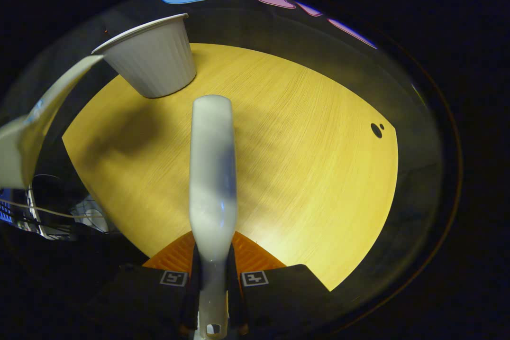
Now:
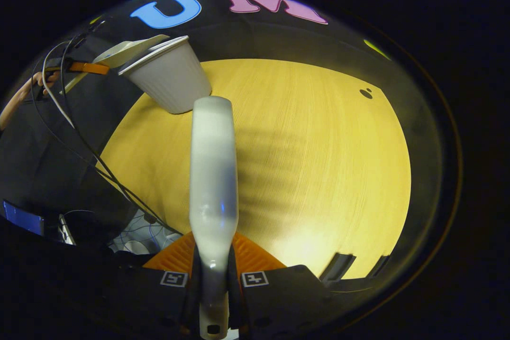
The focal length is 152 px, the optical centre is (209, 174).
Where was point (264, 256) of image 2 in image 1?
on the gripper
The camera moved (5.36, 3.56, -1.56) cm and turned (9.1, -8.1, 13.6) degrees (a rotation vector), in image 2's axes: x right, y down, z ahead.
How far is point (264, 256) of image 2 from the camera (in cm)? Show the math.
In image 1: it moves with the camera, so can't triangulate
Depth by eye ≈ 9.1 cm
